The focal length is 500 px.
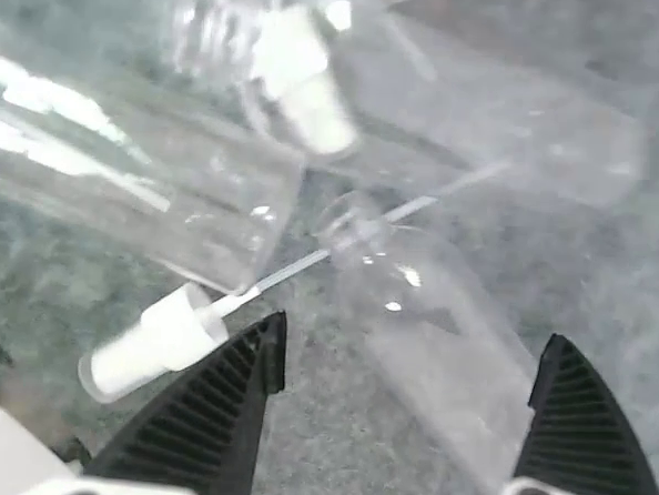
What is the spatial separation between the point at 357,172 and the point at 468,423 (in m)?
0.11

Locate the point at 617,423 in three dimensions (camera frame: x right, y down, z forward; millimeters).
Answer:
(52, 32, 90)

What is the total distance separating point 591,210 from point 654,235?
26 mm

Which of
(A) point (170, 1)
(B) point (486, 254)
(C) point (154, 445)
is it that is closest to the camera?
(C) point (154, 445)

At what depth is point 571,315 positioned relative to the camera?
0.18 m

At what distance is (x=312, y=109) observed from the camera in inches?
5.03

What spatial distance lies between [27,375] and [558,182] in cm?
18.4

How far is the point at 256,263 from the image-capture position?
16.0cm

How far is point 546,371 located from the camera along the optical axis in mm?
107

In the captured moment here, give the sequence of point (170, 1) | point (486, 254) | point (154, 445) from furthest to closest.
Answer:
point (486, 254) > point (170, 1) > point (154, 445)

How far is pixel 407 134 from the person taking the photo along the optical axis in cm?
15.0

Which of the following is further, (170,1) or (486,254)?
(486,254)

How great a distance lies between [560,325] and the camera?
0.583 ft

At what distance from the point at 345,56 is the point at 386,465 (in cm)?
14.9

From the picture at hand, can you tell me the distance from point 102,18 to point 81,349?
0.330 feet

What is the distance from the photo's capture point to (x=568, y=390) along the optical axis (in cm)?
10.0

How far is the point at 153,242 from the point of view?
0.15m

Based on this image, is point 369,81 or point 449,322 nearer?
point 369,81

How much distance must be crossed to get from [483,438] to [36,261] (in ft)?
0.55

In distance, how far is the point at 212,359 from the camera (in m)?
0.11

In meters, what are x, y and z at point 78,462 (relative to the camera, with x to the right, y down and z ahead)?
(-0.089, 0.076, 0.178)

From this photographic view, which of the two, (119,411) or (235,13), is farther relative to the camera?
(119,411)

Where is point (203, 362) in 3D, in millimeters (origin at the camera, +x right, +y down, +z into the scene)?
(-27, 25, 108)
